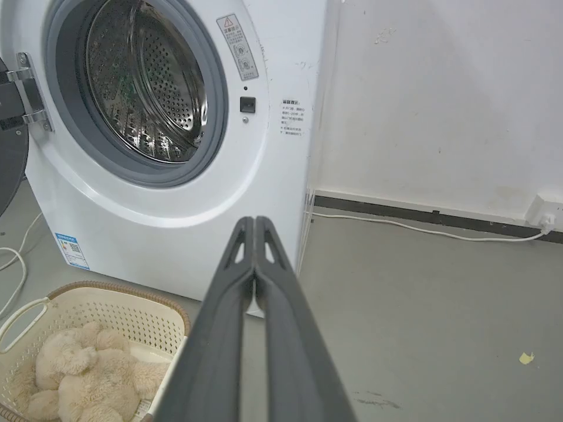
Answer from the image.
Distance, point <17, 395> to point <517, 175>? Measure in cm. Digits only.
127.5

I need to know which of point <454, 346> and point <17, 395> is farther from the camera.
point <454, 346>

Point <309, 19>: more than 20 cm from the lens or not?
Yes.

What is the distance between the camera and point <537, 71>? Measure in cm. Digits only.
75.1

